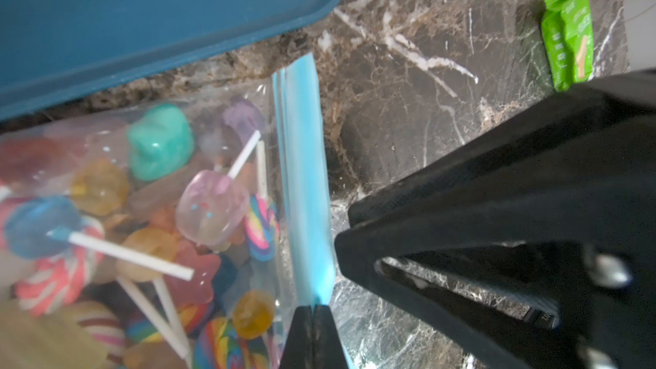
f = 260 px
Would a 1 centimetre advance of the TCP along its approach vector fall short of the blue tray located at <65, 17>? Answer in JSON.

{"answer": true}

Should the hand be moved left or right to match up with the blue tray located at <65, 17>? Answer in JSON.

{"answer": "left"}

